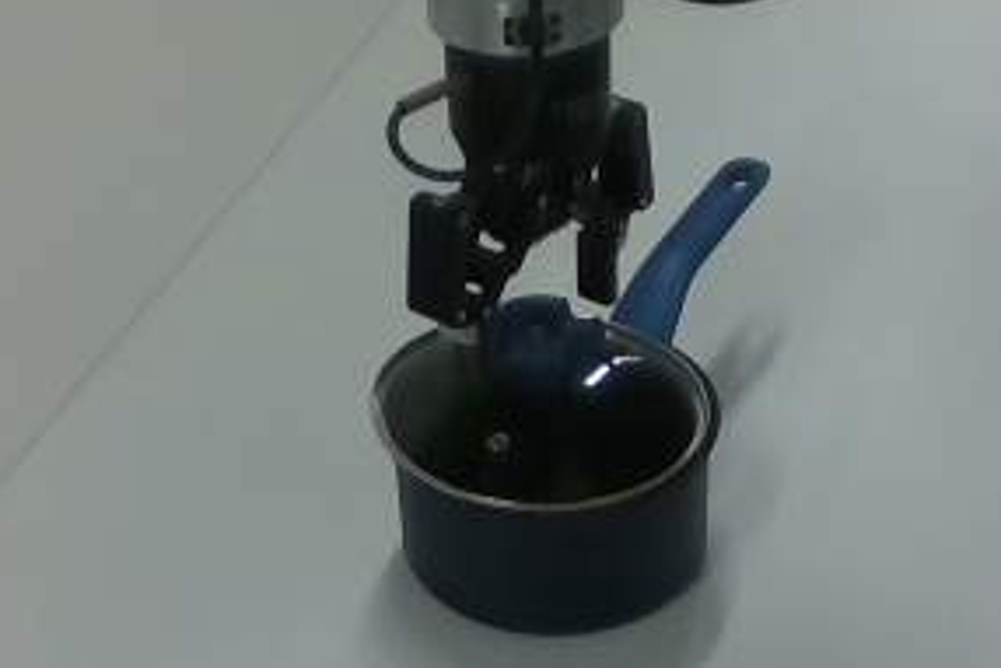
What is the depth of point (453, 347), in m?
0.991
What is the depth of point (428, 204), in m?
0.942
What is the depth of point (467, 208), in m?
0.951
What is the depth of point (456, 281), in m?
0.952
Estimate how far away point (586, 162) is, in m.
0.994
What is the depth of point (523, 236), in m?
0.968
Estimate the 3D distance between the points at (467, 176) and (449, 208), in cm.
2.8
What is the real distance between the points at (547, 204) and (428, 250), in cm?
6.1
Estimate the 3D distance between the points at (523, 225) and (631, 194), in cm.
9.1
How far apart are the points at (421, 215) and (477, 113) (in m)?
0.051
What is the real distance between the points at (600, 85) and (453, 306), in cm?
11.7
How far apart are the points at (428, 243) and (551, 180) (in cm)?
7.1
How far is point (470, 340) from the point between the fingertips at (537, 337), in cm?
6.1
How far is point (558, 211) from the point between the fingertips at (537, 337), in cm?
7.2
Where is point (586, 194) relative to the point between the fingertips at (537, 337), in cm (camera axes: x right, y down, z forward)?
2.0, -6.5, -4.5
